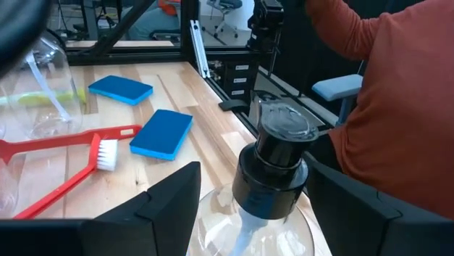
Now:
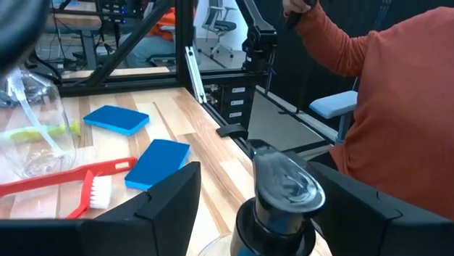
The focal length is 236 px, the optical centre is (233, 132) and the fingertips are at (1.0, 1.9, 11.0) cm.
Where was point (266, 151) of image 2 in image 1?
[271, 101]
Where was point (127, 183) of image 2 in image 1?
[132, 148]
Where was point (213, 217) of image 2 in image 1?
[213, 182]
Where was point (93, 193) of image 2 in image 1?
[101, 154]
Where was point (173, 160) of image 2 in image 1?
[176, 130]
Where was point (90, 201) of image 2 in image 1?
[97, 162]
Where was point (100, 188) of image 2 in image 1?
[107, 151]
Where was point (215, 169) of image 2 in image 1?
[216, 140]
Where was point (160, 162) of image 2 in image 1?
[164, 131]
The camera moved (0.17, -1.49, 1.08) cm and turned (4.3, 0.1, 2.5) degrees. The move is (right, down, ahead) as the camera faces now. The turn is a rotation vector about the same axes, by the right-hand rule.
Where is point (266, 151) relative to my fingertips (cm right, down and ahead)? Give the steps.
Match in image 1: (271, 101)
Lens distortion: small
Without the rotation = (271, 101) rotated by (-4.3, -0.1, -2.5) degrees = (269, 117)
Disparity in y = 117 − 151 = -34 px
Pixels from centre = 117 − 132 = -15 px
Depth = (focal length × move down − pixels from centre × move ahead) ÷ disparity = (236 × (-1.49) − (-15) × 1.08) ÷ (-34) = (-351.64 − (-16.2)) ÷ (-34) = -335.44 ÷ (-34) = 9.9 cm
Right of the camera = (x − centre x) × depth ÷ focal length = (266 − 233) × 9.9 ÷ 236 = 1.4 cm
Down from the camera = (y − centre y) × depth ÷ focal length = (151 − 132) × 9.9 ÷ 236 = 0.8 cm
Offset = (right, down, depth) − fingertips = (1.4, 0.8, 9.9) − (1.0, 1.9, 11.0) = (0.4, -1.1, -1.1) cm
Is that point where the fingertips would close? maybe
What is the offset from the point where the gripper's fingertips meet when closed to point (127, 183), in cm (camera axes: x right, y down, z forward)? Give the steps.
Match in image 1: (132, 148)
Lens distortion: small
Without the rotation = (132, 148) rotated by (-4.3, -0.1, -2.5) degrees = (132, 170)
Disparity in y = 170 − 183 = -13 px
Pixels from centre = 170 − 132 = 38 px
Depth = (focal length × move down − pixels from centre × move ahead) ÷ disparity = (236 × (-1.49) − 38 × 1.08) ÷ (-13) = (-351.64 − 41.04) ÷ (-13) = -392.68 ÷ (-13) = 30.2 cm
Right of the camera = (x − centre x) × depth ÷ focal length = (127 − 233) × 30.2 ÷ 236 = -13.6 cm
Down from the camera = (y − centre y) × depth ÷ focal length = (183 − 132) × 30.2 ÷ 236 = 6.5 cm
Offset = (right, down, depth) − fingertips = (-13.6, 6.5, 30.2) − (1.0, 1.9, 11.0) = (-14.6, 4.6, 19.2) cm
Is that point where the fingertips would close? no
